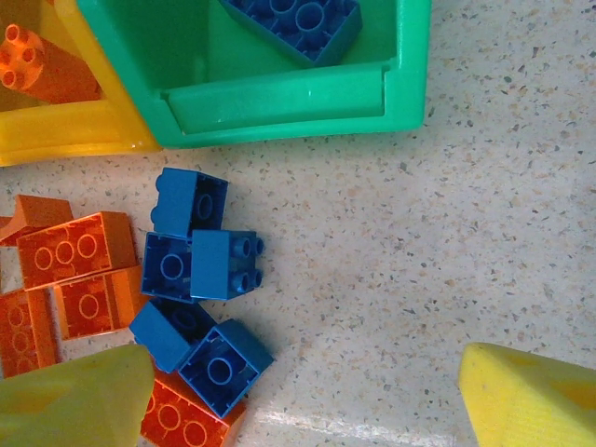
Between the blue brick seen at [191, 199] and the yellow bin seen at [38, 130], the object the gripper's fingertips would have to travel farther to reach is the yellow bin.
The answer for where the blue brick seen at [191, 199] is vertically in the image relative to the blue lego seen at [222, 368] is up.
The blue lego seen at [222, 368] is placed, relative to the yellow bin seen at [38, 130], to the right in this shot.
